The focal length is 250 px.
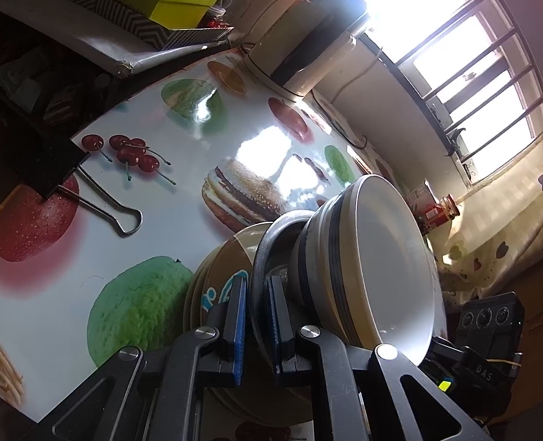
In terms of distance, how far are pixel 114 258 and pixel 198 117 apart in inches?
6.86

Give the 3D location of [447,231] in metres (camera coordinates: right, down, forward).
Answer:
(0.610, 0.037, 0.707)

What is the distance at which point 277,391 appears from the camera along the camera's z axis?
4.91 inches

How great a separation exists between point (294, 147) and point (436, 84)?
619 mm

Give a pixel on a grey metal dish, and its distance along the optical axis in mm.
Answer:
(276, 232), 133 mm

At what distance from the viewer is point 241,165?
25.0cm

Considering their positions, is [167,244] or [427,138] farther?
[427,138]

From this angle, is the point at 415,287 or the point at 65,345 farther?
the point at 415,287

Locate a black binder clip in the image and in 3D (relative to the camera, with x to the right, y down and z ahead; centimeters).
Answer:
(65,175), at (-14.0, -3.1, 12.6)

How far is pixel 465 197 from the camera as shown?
66.6 centimetres

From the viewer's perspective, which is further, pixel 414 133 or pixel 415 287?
pixel 414 133

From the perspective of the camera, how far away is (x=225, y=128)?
26.1 cm

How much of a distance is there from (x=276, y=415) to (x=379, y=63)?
76.9 cm

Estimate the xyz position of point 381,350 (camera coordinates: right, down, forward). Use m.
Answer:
(0.036, 0.042, 0.068)

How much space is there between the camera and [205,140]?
0.233 meters

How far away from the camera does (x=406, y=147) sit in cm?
70.0

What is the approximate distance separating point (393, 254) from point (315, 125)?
346 millimetres

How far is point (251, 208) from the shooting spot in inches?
9.02

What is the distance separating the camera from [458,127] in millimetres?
661
